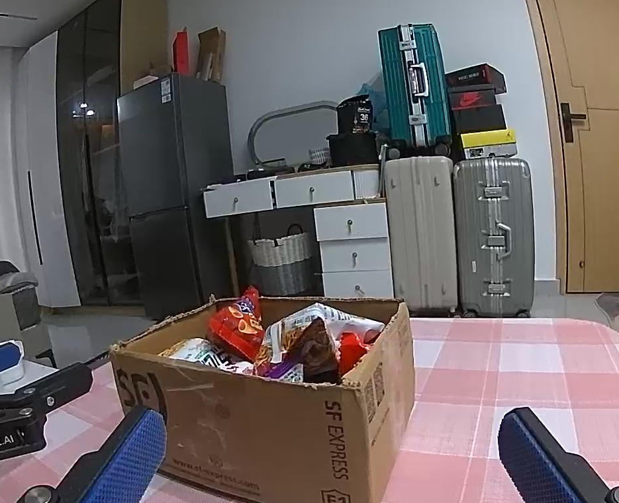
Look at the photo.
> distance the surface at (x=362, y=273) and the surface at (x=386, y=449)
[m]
1.77
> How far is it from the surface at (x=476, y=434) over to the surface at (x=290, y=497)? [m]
0.17
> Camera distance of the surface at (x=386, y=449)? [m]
0.24
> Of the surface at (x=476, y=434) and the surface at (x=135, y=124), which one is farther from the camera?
surface at (x=135, y=124)
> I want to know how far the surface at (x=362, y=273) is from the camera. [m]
2.00
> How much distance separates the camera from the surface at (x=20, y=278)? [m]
1.62
